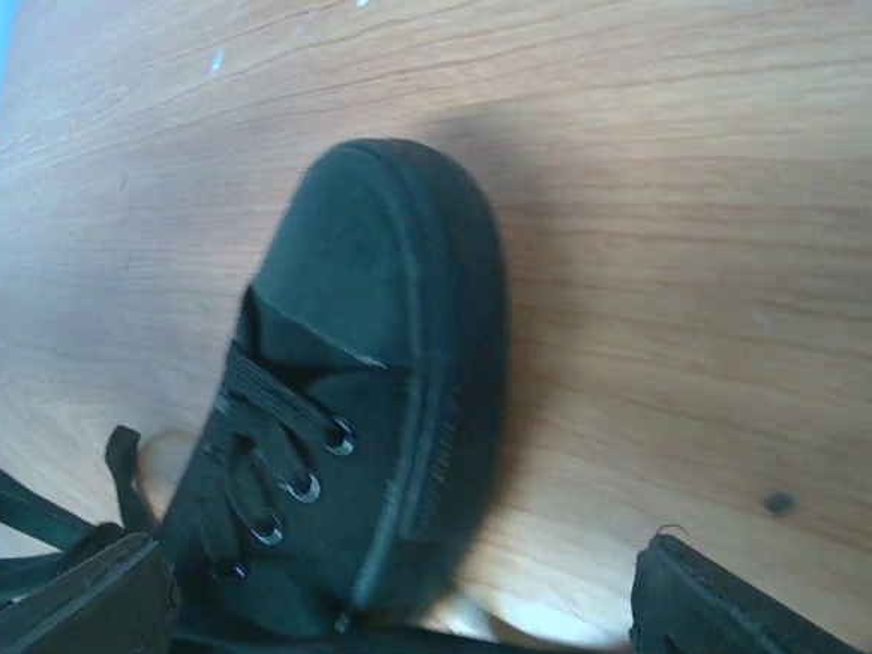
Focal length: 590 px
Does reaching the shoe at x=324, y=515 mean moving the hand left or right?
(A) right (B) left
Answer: B
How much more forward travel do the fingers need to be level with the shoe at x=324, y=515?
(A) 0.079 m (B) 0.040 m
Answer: B
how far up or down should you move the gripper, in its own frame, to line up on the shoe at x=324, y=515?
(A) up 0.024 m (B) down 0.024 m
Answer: B
